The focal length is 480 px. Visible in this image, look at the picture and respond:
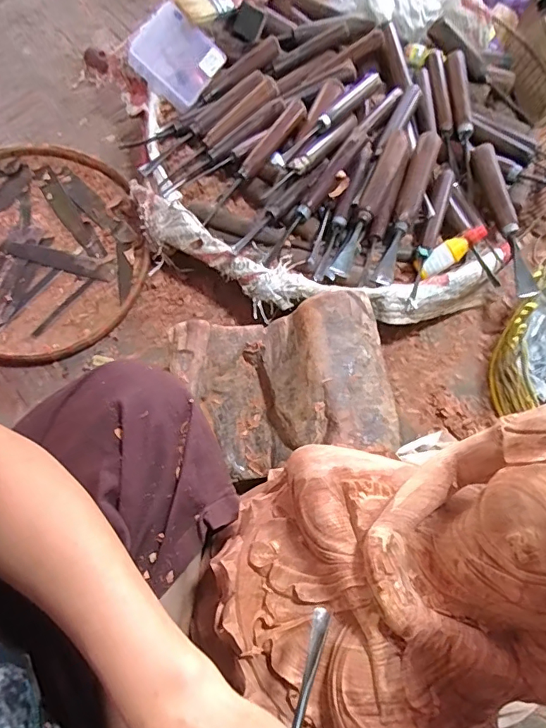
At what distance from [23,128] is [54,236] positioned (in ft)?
0.649

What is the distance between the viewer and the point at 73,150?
67.6 cm

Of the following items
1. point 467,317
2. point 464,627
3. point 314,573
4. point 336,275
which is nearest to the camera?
point 464,627

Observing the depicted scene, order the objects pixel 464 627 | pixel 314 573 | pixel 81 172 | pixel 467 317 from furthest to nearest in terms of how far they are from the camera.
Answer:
pixel 81 172 > pixel 467 317 > pixel 314 573 > pixel 464 627

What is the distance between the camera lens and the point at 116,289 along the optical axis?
1.970 feet

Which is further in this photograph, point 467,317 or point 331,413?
point 467,317

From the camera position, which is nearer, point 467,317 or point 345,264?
point 345,264

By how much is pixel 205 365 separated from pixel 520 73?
1.825 ft

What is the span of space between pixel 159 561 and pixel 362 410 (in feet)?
0.744

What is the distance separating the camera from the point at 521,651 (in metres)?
0.252

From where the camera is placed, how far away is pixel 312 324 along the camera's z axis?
0.477 m

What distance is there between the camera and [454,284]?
1.756ft

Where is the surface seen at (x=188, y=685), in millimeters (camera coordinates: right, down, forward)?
(-42, 160, 210)

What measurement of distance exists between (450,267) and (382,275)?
0.242ft

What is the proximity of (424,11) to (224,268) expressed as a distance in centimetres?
43.6

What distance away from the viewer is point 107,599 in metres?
0.235

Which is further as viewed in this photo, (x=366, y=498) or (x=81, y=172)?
(x=81, y=172)

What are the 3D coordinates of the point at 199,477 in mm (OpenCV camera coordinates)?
(-58, 90, 358)

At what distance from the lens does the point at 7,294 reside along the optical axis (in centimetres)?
58.7

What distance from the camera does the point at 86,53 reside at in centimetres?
75.0

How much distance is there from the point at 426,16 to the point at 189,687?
2.618ft

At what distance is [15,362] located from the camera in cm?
54.9

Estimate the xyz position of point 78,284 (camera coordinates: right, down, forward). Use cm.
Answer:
(-24.5, -9.4, 60.5)
